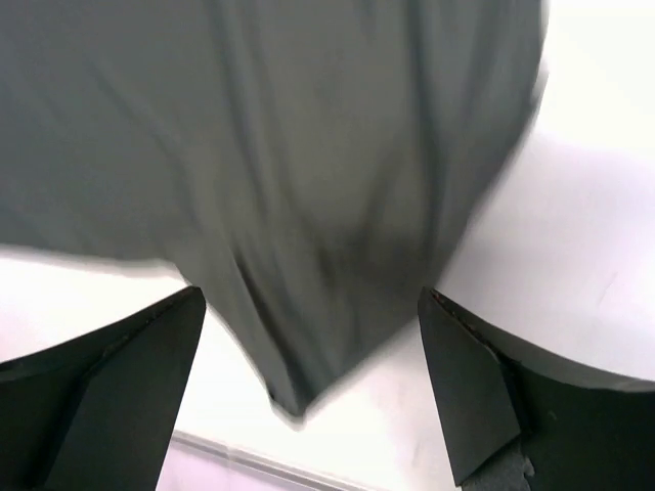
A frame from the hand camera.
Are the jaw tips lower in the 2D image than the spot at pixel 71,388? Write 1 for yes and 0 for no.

0

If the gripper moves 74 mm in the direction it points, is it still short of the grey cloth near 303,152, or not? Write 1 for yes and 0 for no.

1

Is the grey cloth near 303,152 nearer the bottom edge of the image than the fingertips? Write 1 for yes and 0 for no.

0

